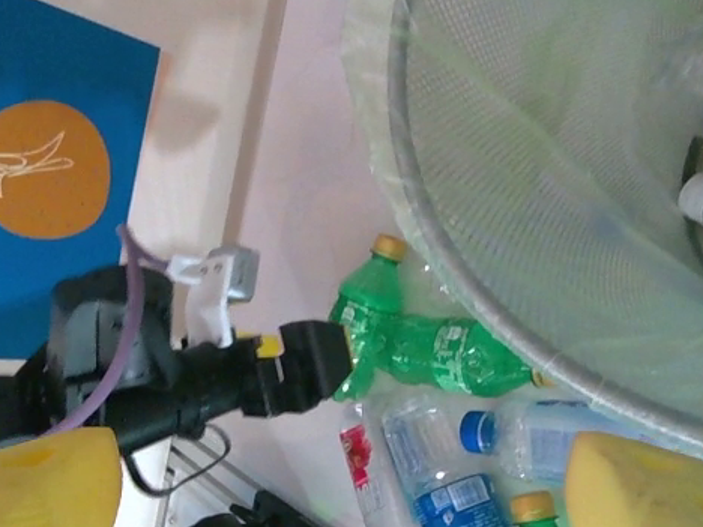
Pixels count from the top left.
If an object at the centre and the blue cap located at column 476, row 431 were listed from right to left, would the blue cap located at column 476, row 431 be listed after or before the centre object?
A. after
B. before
B
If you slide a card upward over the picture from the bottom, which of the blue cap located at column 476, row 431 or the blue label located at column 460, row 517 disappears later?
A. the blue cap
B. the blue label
A
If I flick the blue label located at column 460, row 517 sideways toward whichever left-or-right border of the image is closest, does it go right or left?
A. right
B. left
A
